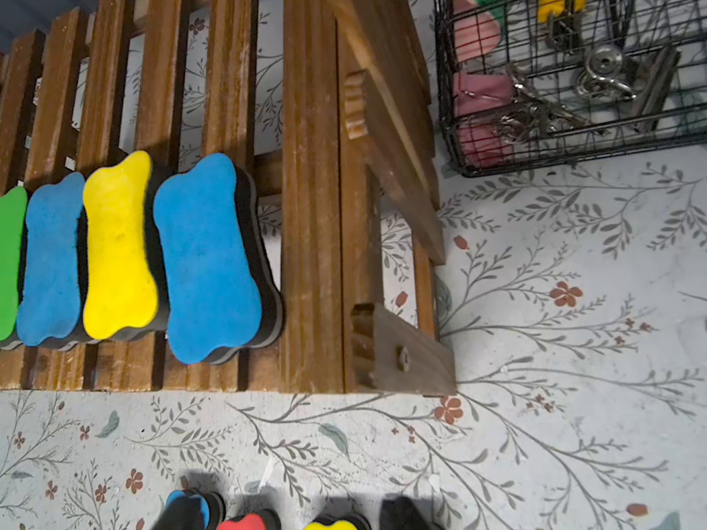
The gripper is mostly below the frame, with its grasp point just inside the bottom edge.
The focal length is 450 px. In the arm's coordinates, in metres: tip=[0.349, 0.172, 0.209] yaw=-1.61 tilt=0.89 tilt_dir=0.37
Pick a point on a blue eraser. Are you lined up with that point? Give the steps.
Blue eraser: pixel (52, 284)
Going straight down, the gripper lands at: (446, 462)
Error right in the picture ≈ -0.134 m
Error up in the picture ≈ 0.072 m
Picture right, in the arm's axes = (cos(yaw), sin(yaw)) = (cos(-1.61), sin(-1.61)) = (-0.039, -0.999)
Picture up, in the arm's axes = (-sin(yaw), cos(yaw)) = (0.999, -0.039)
Move = error right * picture right + error up * picture up = -0.134 * (-0.039, -0.999) + 0.072 * (0.999, -0.039) = (0.077, 0.131) m
Target = tip + move = (0.349, 0.172) + (0.077, 0.131) = (0.426, 0.303) m
Distance to move = sqrt(0.077^2 + 0.131^2) = 0.152 m
Lined up (within 0.02 m)? 0.152 >= 0.02, so no
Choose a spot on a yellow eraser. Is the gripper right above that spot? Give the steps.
Yellow eraser: pixel (124, 298)
Going straight down, the gripper lands at: (446, 462)
Error right in the picture ≈ -0.090 m
Error up in the picture ≈ 0.062 m
Picture right, in the arm's axes = (cos(yaw), sin(yaw)) = (cos(-1.61), sin(-1.61)) = (-0.039, -0.999)
Picture up, in the arm's axes = (-sin(yaw), cos(yaw)) = (0.999, -0.039)
Move = error right * picture right + error up * picture up = -0.090 * (-0.039, -0.999) + 0.062 * (0.999, -0.039) = (0.065, 0.087) m
Target = tip + move = (0.349, 0.172) + (0.065, 0.087) = (0.414, 0.259) m
Distance to move = sqrt(0.065^2 + 0.087^2) = 0.109 m
Lined up (within 0.02 m)? 0.109 >= 0.02, so no
